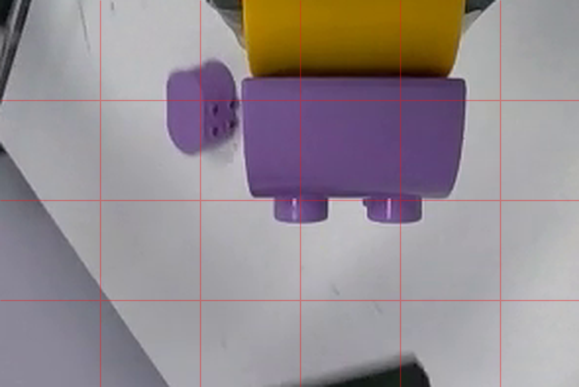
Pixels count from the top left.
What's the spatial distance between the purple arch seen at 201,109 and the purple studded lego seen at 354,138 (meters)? 0.421 m
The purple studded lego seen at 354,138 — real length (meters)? 0.031 m
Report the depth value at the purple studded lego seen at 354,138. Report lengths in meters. 0.111 m
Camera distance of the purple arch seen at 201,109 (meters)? 0.523 m
